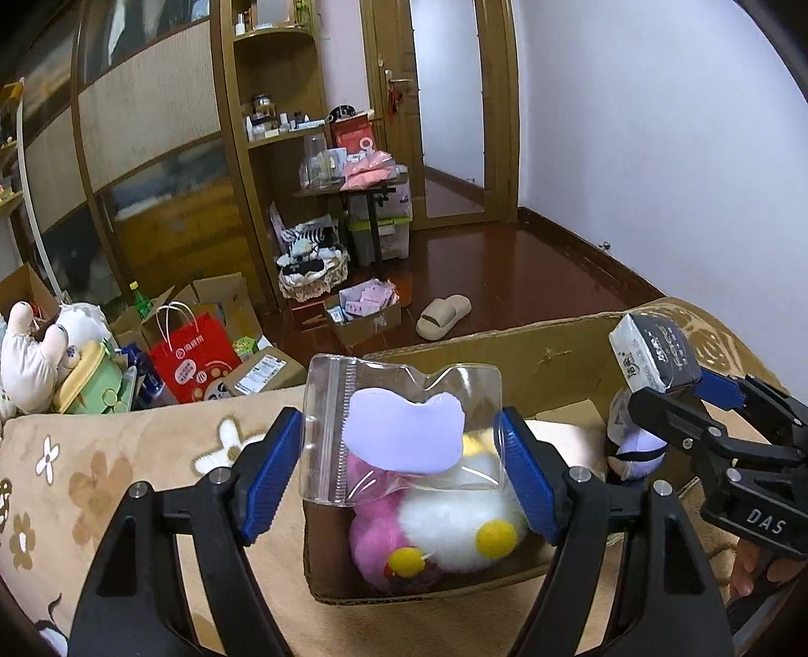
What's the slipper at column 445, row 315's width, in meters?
~0.115 meters

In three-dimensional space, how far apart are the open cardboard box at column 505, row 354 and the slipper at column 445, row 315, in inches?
~32.5 inches

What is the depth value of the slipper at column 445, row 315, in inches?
~40.6 inches

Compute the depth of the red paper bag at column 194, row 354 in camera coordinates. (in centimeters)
~71.1 centimeters

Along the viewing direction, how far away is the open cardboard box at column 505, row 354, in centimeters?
~21.2 centimeters

